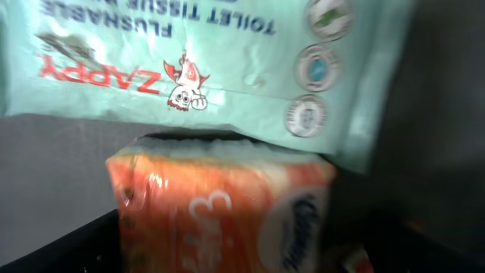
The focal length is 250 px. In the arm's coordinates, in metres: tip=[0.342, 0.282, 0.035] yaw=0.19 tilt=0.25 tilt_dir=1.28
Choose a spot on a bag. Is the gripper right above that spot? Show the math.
Bag: pixel (221, 199)
Where the gripper would land: (241, 223)
Gap right in the picture ~ -0.008 m
Gap up in the picture ~ 0.019 m
Picture right, in the arm's axes = (cos(yaw), sin(yaw)) = (cos(0.19), sin(0.19)) = (0.982, 0.189)
Picture up, in the arm's axes = (-sin(yaw), cos(yaw)) = (-0.189, 0.982)
Move = gap right * picture right + gap up * picture up = -0.008 * (0.982, 0.189) + 0.019 * (-0.189, 0.982) = (-0.011, 0.017) m
New position = tip + move = (0.342, 0.282) + (-0.011, 0.017) = (0.331, 0.299) m
Distance to move = sqrt((-0.011)**2 + 0.017**2) = 0.02025 m
Lined up (within 0.02 m)? 0.02025 >= 0.02, so no
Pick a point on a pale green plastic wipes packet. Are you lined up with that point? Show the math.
Pale green plastic wipes packet: pixel (270, 69)
Where the gripper would land: (241, 223)
Gap right in the picture ~ 0.007 m
Gap up in the picture ~ 0.058 m
Picture right, in the arm's axes = (cos(yaw), sin(yaw)) = (cos(0.19), sin(0.19)) = (0.982, 0.189)
Picture up, in the arm's axes = (-sin(yaw), cos(yaw)) = (-0.189, 0.982)
Move = gap right * picture right + gap up * picture up = 0.007 * (0.982, 0.189) + 0.058 * (-0.189, 0.982) = (-0.004, 0.058) m
New position = tip + move = (0.342, 0.282) + (-0.004, 0.058) = (0.338, 0.340) m
Distance to move = sqrt((-0.004)**2 + 0.058**2) = 0.058 m
Lined up (within 0.02 m)? 0.058 >= 0.02, so no
